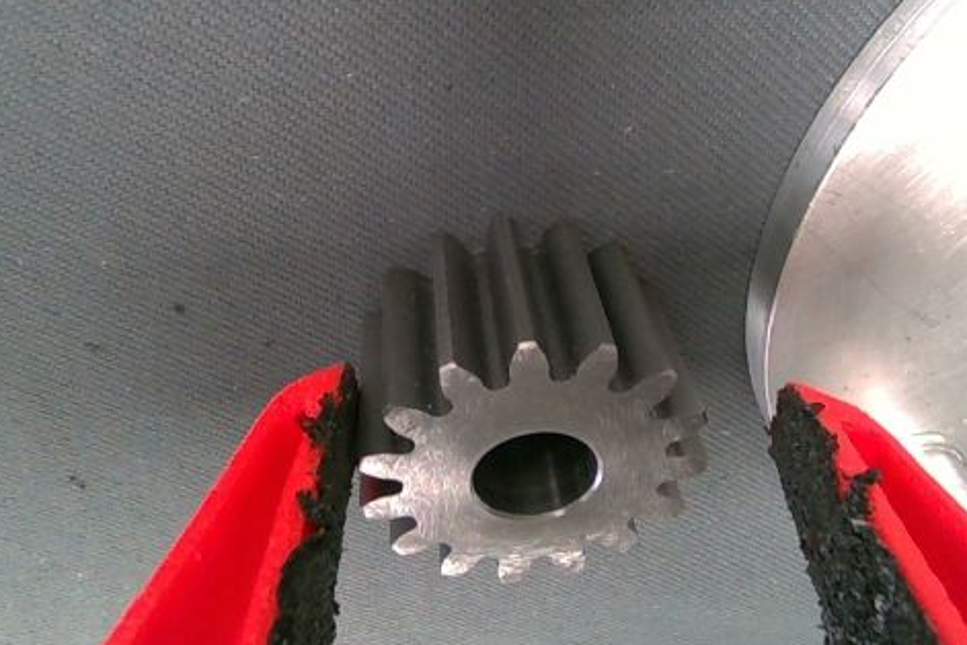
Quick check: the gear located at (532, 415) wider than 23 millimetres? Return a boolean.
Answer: True
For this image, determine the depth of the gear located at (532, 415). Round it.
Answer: About 3 inches
